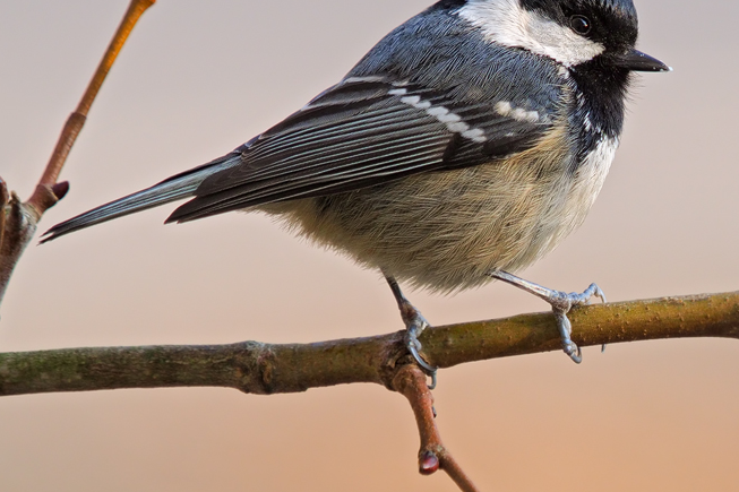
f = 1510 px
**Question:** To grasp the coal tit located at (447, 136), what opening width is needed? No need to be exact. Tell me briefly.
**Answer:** Looks like 0.06 meters.

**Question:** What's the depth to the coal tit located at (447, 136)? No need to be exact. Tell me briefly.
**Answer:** Close to 0.23 meters.

